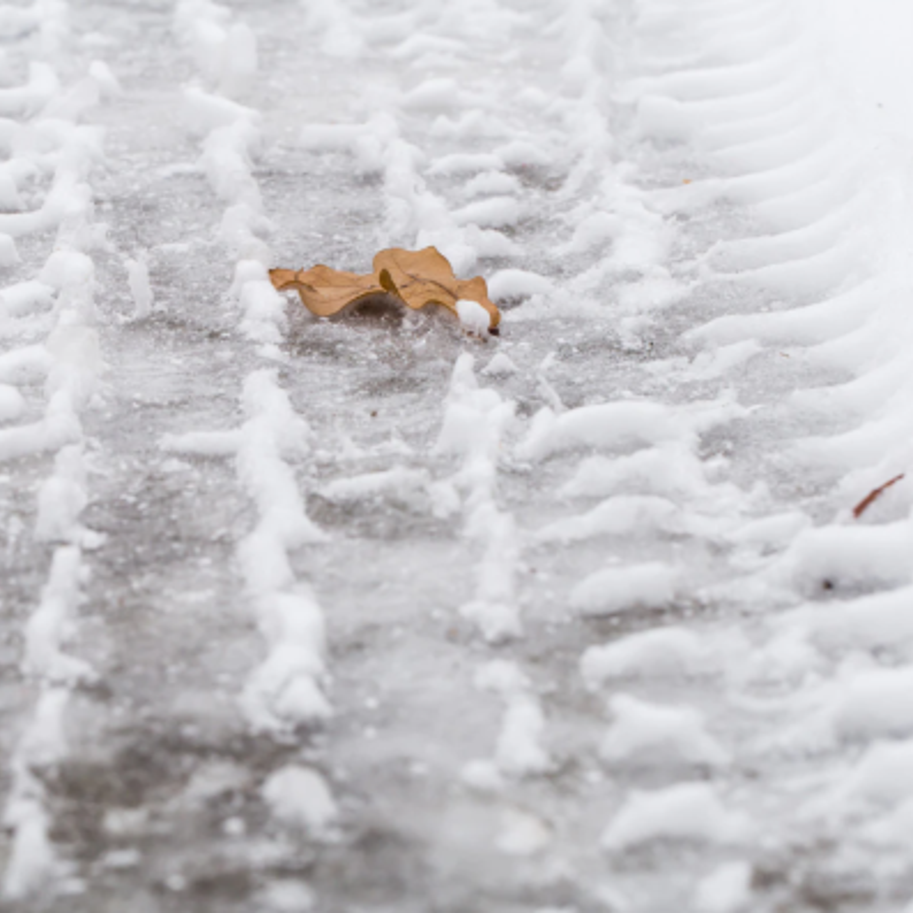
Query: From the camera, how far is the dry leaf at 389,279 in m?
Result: 0.567 m.
